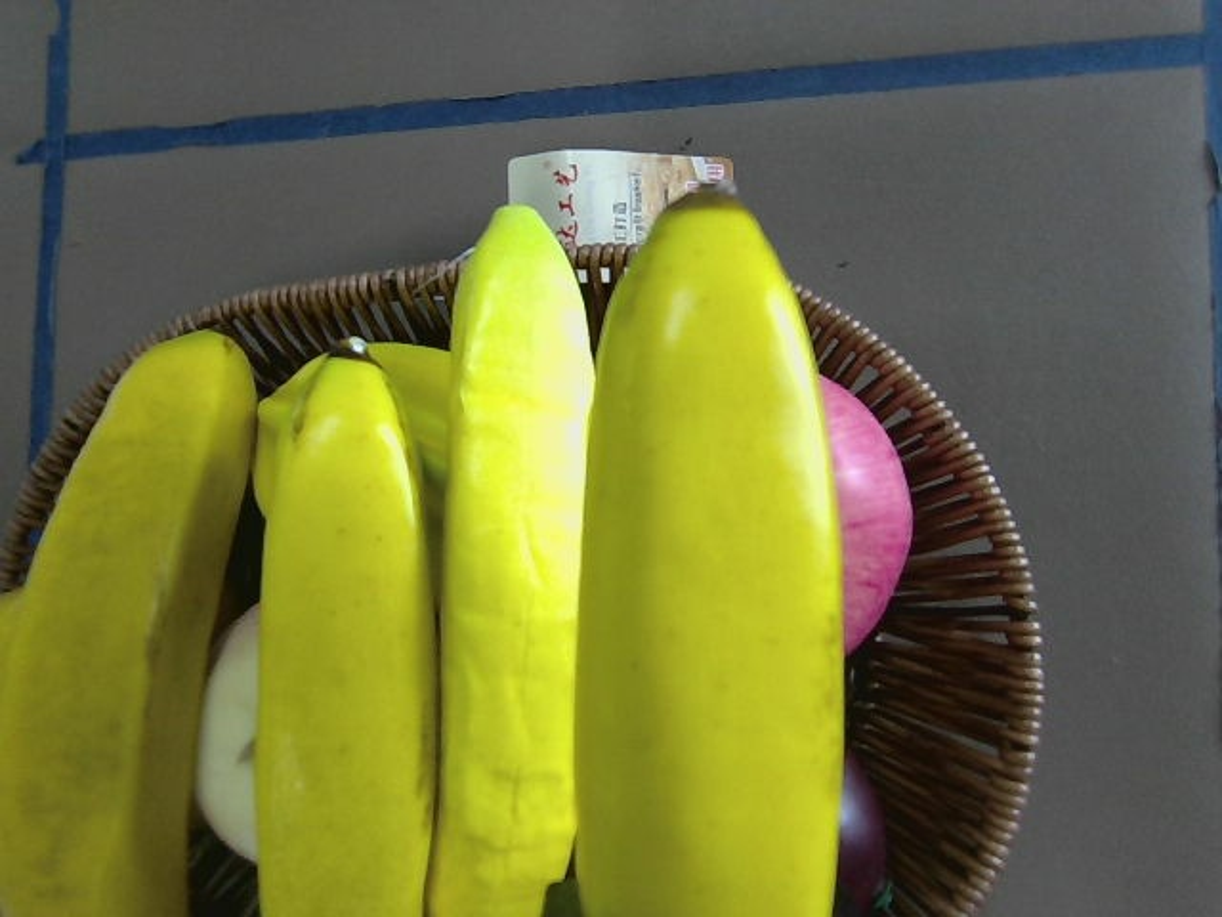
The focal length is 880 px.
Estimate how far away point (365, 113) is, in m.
0.341
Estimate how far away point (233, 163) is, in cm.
35.4
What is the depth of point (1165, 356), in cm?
27.3
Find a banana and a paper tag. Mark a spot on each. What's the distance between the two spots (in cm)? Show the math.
Banana: pixel (711, 667), depth: about 9.8 cm
Paper tag: pixel (596, 195), depth: about 29.8 cm
Offset in the image plane: about 11.3 cm
Depth offset = 29.8 - 9.8 = 20.0 cm
Straight-line distance = sqrt(offset in the image plane^2 + depth offset^2) = sqrt(11.3^2 + 20.0^2) = 23.0 cm
